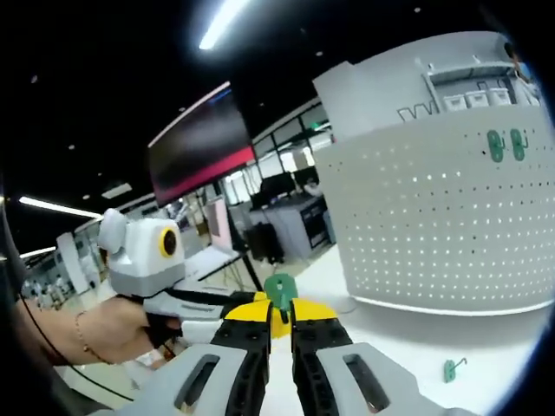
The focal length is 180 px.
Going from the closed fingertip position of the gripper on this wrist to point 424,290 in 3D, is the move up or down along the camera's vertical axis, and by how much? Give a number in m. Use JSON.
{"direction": "down", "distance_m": 0.095}

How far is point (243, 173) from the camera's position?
227.95 inches

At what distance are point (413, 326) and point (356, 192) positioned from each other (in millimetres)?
302

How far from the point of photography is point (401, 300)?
0.998ft

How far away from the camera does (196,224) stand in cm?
444.0

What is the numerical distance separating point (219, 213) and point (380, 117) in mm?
2561

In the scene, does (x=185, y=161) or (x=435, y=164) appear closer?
(x=435, y=164)

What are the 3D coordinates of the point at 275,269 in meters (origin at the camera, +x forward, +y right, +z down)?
(2.494, -0.078, 0.775)

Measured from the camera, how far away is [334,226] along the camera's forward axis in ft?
1.267

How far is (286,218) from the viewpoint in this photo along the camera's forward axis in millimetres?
2564

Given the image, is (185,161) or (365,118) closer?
(185,161)

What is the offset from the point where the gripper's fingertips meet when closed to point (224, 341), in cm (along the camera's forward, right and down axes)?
(-6.9, -3.4, -0.5)

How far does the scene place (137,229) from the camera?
0.380ft

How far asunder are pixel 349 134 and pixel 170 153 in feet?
8.315

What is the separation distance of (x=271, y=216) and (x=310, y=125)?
2.357 metres

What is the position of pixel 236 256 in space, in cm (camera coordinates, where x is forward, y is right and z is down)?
(71.7, -18.0, 16.8)

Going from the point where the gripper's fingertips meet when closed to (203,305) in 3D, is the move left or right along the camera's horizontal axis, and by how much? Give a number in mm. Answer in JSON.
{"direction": "left", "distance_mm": 76}

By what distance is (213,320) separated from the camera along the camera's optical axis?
0.116m

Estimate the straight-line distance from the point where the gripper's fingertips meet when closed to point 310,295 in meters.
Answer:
0.420

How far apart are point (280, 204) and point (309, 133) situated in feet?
6.723

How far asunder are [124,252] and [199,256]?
84.2 cm

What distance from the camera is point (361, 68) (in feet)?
6.340

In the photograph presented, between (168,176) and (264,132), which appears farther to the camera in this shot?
(264,132)

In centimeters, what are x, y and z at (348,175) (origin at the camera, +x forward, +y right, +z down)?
(31.8, 12.4, -7.2)

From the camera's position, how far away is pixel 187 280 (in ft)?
0.560

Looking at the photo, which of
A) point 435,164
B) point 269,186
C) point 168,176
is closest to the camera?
point 435,164

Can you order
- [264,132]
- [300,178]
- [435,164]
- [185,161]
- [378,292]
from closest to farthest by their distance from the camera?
1. [435,164]
2. [378,292]
3. [185,161]
4. [300,178]
5. [264,132]
